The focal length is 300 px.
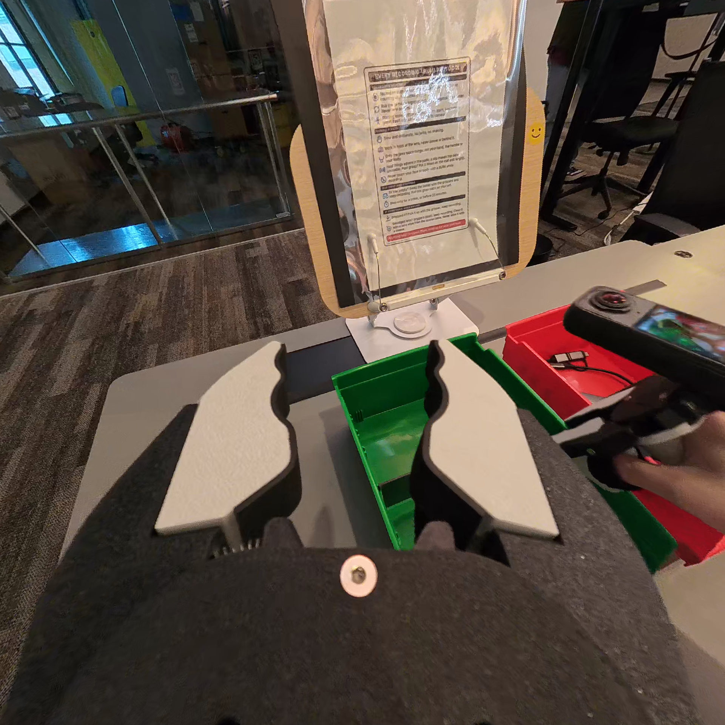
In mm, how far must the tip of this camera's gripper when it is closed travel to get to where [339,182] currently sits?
295

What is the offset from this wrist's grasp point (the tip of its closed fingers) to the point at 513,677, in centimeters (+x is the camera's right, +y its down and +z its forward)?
(2.1, 5.0, -10.4)

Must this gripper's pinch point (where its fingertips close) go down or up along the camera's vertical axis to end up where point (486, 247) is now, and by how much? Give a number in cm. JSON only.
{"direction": "up", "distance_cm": 15.9}

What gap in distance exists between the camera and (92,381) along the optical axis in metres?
1.578

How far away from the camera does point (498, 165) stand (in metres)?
0.402

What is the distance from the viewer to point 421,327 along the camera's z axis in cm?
57.6

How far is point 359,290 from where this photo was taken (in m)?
0.413

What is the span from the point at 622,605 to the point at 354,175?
40.6cm

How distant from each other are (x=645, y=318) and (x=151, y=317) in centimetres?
231.8

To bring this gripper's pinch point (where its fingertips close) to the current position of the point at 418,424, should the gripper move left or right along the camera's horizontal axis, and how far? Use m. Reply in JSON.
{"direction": "right", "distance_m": 0.084}

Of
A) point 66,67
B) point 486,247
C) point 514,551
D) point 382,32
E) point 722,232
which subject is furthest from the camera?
point 66,67

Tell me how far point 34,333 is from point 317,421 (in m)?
2.478

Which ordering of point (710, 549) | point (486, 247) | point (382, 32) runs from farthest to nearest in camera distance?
point (486, 247), point (382, 32), point (710, 549)

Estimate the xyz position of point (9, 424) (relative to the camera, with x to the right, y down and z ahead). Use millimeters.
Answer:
(-1653, 289, 1425)

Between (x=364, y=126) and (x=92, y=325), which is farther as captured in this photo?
(x=92, y=325)

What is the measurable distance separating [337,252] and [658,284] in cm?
70.2

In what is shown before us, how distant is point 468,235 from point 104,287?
9.052ft

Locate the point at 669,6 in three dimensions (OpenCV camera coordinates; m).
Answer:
(1.538, -1.783, 1.525)

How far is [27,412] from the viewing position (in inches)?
57.70

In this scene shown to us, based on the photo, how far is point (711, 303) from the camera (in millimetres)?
588

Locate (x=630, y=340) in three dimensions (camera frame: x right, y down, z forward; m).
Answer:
(0.178, -0.014, 0.202)

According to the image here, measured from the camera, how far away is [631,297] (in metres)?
0.218

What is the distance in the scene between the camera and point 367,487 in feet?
1.276

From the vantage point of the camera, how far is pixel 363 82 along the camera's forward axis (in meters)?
0.322

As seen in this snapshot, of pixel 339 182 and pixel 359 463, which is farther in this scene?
pixel 359 463

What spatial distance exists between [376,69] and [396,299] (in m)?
0.246

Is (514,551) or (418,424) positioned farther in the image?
(418,424)
